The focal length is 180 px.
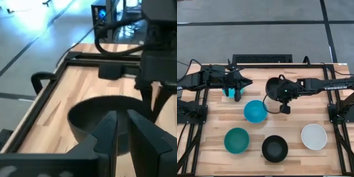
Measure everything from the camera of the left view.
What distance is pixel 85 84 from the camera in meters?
0.653

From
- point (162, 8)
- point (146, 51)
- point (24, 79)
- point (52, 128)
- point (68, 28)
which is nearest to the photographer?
point (162, 8)

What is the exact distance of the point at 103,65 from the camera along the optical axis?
0.949 ft

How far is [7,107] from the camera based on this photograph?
75.02 inches

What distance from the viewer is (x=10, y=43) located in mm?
3055

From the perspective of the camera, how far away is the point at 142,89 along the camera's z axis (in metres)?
0.274

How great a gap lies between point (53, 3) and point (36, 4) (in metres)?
0.417

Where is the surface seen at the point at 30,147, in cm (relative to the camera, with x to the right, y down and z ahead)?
(-15.3, 15.7, 48.8)

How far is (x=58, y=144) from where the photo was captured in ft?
1.587

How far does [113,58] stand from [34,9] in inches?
166.89

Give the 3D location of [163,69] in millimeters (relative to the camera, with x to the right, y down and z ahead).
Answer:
(94, -24, 217)

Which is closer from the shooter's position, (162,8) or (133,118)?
(133,118)

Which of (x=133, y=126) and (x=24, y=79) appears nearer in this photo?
(x=133, y=126)

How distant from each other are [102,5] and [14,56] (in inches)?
58.14

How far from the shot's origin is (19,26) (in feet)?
11.849

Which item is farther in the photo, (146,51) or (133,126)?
(146,51)

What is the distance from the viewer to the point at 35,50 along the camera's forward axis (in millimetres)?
2776

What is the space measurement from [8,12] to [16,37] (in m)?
1.574

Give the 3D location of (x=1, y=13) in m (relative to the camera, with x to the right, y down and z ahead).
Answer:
(-2.022, -1.776, 4.357)

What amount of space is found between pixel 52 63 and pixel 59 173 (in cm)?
245.8

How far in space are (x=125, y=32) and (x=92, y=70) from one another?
2.065 meters

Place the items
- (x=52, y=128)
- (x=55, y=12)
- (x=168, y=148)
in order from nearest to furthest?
(x=168, y=148) < (x=52, y=128) < (x=55, y=12)

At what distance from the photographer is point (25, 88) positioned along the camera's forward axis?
82.98 inches
